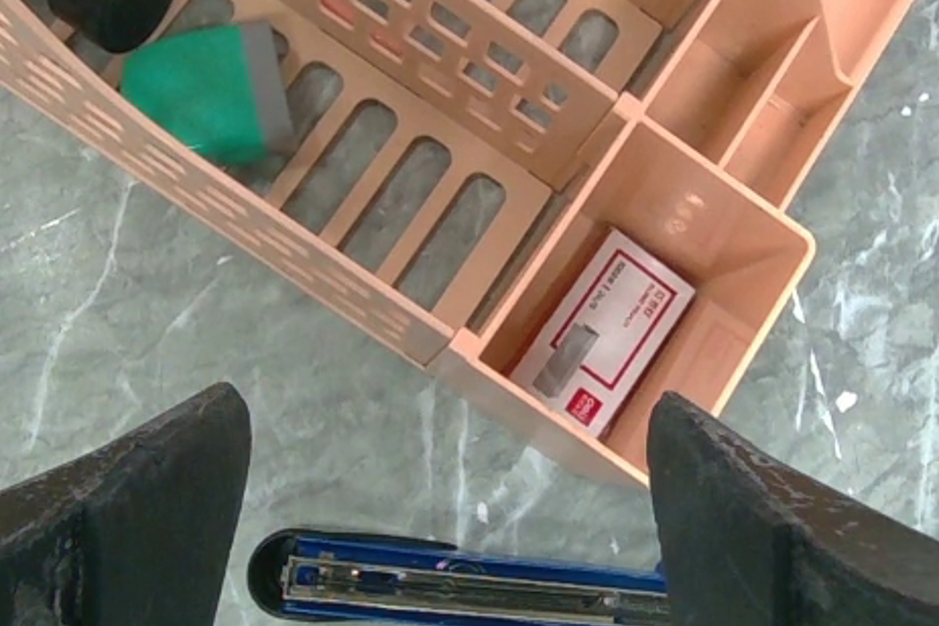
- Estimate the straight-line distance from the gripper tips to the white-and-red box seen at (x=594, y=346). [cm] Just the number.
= 16.1
